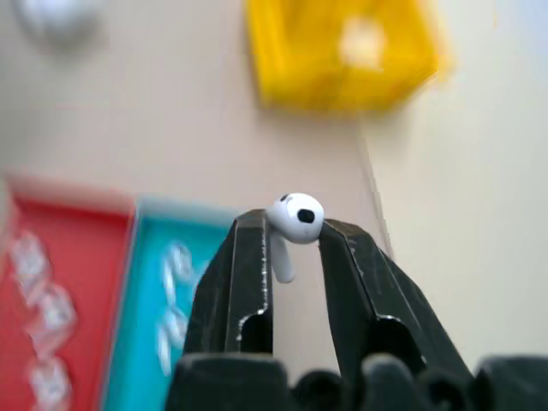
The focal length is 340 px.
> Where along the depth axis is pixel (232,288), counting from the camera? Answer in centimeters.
Depth: 6.2 centimeters.
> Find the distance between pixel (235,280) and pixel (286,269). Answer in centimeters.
Roughly 5.4 centimeters.
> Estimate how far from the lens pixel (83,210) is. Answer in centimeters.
Estimated at 21.7 centimeters.
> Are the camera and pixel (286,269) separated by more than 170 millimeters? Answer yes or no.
no
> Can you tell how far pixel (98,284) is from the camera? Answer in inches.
It's about 8.2 inches away.
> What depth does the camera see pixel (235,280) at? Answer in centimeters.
6.4 centimeters or so.
